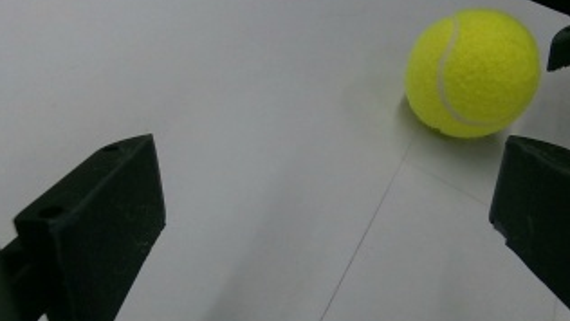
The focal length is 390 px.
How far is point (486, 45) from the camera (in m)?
0.18
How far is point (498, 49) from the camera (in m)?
0.18
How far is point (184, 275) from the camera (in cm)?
15.6
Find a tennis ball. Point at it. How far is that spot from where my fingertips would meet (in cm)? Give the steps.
Where the fingertips would meet: at (320, 172), depth ≈ 10.8 cm
Tennis ball: at (471, 82), depth ≈ 18.2 cm
Ahead = object depth − fingertip depth = 18.2 − 10.8 = 7.4 cm
Right of the fingertips ≈ 7.4 cm
Down from the fingertips ≈ -4.6 cm
Straight-line distance = √(ahead² + right² + down²) = √(7.4² + 7.4² + (-4.6)²) = 11.4 cm
